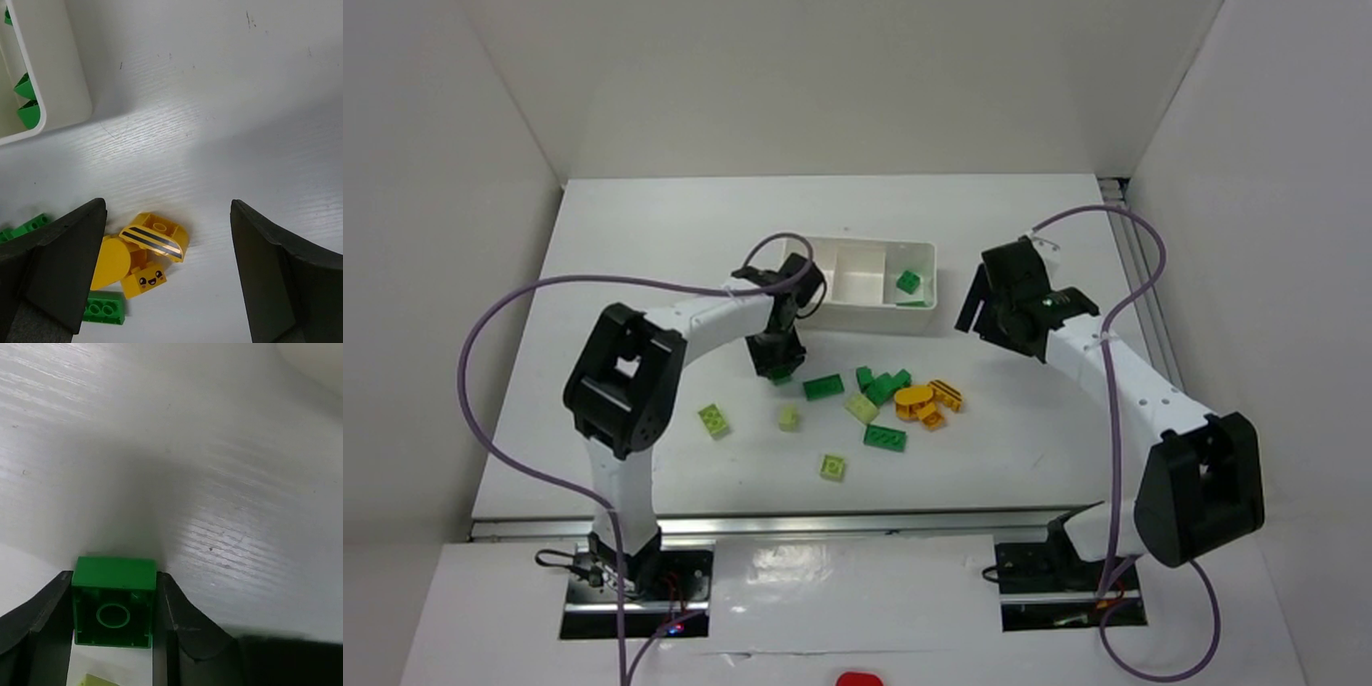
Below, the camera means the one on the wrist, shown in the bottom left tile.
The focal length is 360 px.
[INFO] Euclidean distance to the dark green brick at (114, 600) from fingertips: 0.012 meters
